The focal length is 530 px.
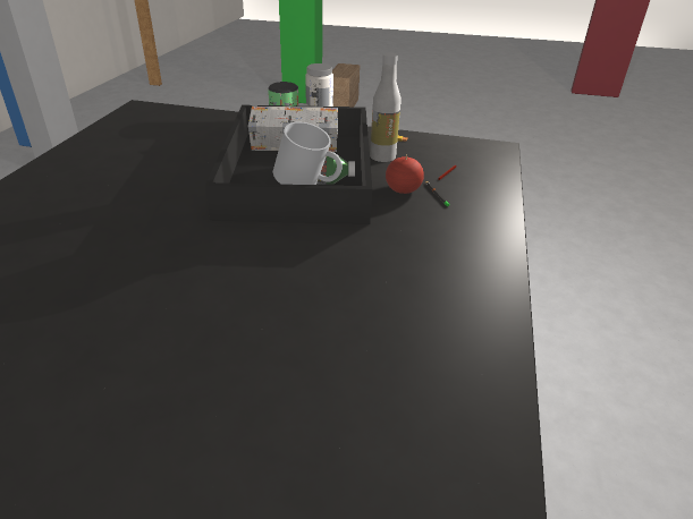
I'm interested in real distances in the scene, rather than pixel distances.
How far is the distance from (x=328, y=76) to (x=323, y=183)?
0.331 metres

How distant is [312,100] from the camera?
49.92 inches

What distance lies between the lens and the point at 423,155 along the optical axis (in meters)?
1.217

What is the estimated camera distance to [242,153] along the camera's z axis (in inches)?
47.12

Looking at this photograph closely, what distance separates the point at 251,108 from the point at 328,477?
91.4cm

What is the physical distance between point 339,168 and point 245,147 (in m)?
0.353

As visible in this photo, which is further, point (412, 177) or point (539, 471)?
point (412, 177)

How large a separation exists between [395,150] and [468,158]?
0.173m

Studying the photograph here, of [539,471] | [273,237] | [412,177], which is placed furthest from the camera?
[412,177]

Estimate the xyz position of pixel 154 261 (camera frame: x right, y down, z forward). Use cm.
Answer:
(-32.1, 0.2, 87.2)

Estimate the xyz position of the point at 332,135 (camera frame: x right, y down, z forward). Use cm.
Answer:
(-3.1, -28.2, 117.4)

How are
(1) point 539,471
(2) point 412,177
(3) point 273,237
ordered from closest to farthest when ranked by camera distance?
(1) point 539,471
(3) point 273,237
(2) point 412,177

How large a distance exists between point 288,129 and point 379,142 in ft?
0.877

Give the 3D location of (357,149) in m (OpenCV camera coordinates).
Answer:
(0.026, -0.262, 1.231)

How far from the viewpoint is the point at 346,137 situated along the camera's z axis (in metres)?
1.281

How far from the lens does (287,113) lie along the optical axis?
1.181 m

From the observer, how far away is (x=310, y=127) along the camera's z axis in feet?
3.222

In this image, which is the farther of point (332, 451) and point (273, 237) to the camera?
point (273, 237)

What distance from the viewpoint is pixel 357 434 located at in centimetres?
62.6

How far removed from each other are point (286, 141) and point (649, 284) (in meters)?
1.751

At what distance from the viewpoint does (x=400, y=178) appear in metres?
1.030

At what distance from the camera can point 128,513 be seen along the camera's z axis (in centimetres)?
54.2
